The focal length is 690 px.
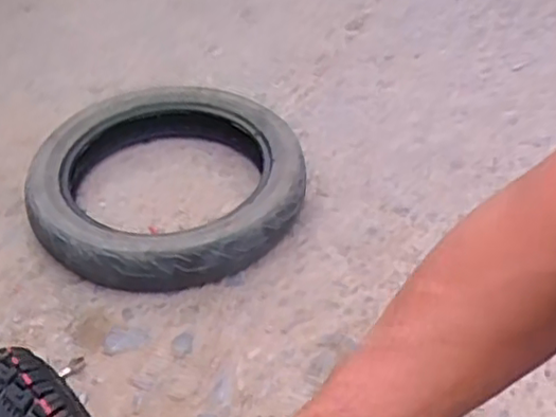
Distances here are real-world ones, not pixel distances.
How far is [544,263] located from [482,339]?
1.98 inches

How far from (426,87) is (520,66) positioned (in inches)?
7.99

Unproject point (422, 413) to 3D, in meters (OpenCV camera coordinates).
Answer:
(0.075, 0.107, 0.363)

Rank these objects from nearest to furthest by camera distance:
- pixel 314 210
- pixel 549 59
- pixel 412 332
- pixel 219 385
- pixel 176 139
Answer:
pixel 412 332 → pixel 219 385 → pixel 314 210 → pixel 176 139 → pixel 549 59

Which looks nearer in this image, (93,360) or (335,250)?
(93,360)

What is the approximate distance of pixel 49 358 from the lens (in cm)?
76.7

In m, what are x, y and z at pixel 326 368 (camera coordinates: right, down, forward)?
(0.053, 0.175, 0.756)

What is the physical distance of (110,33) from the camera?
50.60 inches

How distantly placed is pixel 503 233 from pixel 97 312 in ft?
1.825

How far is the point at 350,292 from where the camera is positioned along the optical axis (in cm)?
82.9

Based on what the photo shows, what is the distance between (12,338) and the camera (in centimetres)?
78.1

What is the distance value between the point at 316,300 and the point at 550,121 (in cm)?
53.3

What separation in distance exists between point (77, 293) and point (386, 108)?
584mm

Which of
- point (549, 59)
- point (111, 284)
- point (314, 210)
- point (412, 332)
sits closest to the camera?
point (412, 332)

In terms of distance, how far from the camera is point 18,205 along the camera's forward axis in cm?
90.6

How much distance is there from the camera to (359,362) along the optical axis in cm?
37.2

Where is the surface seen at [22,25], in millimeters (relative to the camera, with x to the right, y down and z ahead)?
(-480, -344, 1305)

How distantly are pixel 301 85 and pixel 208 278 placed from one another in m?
0.481

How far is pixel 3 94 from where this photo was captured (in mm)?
1103

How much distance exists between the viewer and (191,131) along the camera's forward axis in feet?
3.355

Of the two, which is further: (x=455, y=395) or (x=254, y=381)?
(x=254, y=381)

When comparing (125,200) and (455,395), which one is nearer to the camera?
(455,395)

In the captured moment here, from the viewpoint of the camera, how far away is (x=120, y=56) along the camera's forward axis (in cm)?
123.0
